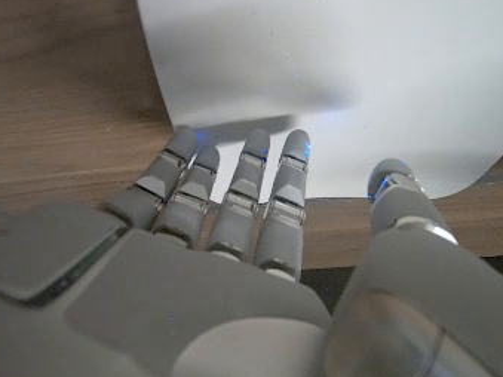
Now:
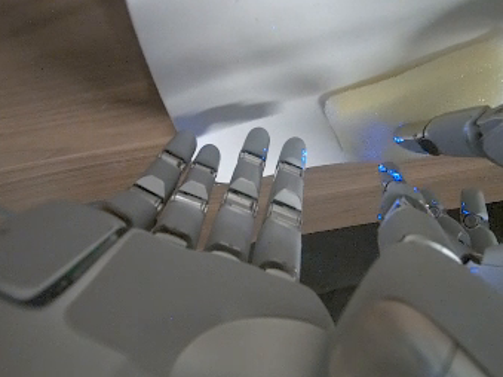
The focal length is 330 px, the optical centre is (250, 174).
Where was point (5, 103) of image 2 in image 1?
[17, 118]
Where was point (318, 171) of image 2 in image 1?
[324, 206]
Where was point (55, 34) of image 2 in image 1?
[64, 59]
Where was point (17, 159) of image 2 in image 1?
[27, 171]
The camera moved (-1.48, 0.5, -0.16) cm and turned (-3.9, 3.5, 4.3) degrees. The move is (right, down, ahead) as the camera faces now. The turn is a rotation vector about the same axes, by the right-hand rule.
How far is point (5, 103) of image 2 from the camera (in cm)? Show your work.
Same point in image 1: (17, 118)
Lens distortion: small
Corrected for the turn = (17, 118) rotated by (3.9, -3.5, -4.3) degrees = (-23, 111)
Disparity in x = -23 - 5 = -28 px
Pixels from centre = -23 - 250 = -273 px
Depth = (focal length * move right - pixels from centre * move ahead) / disparity = (330 * (-1.48) - (-273) * (-0.16)) / (-28) = (-488.4 - 43.68) / (-28) = -532.08 / (-28) = 19.0 cm
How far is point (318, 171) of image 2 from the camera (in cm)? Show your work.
Same point in image 1: (324, 206)
Lens distortion: small
Corrected for the turn = (324, 206) rotated by (3.9, -3.5, -4.3) degrees = (304, 178)
Disparity in x = 304 - 318 = -14 px
Pixels from centre = 304 - 250 = 54 px
Depth = (focal length * move right - pixels from centre * move ahead) / disparity = (330 * (-1.48) - 54 * (-0.16)) / (-14) = (-488.4 - (-8.64)) / (-14) = -479.76 / (-14) = 34.3 cm
